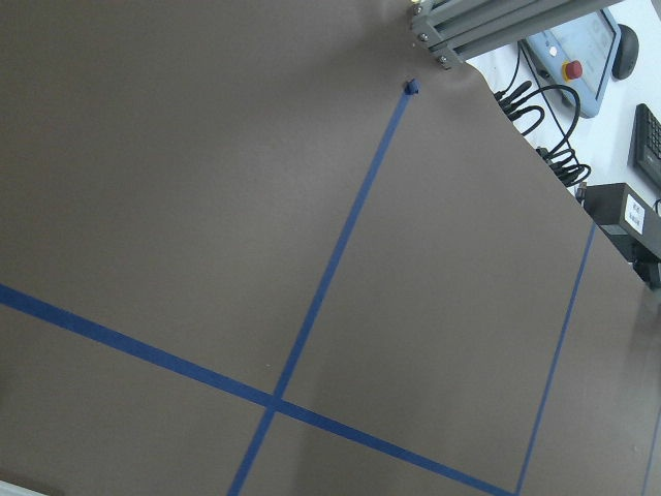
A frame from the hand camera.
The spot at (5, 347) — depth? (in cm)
28.1cm

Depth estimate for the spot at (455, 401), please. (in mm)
526mm

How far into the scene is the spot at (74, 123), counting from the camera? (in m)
0.303m

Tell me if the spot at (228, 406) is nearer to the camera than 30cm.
no

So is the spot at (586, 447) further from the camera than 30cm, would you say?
yes

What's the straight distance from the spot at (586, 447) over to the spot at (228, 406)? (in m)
0.593m

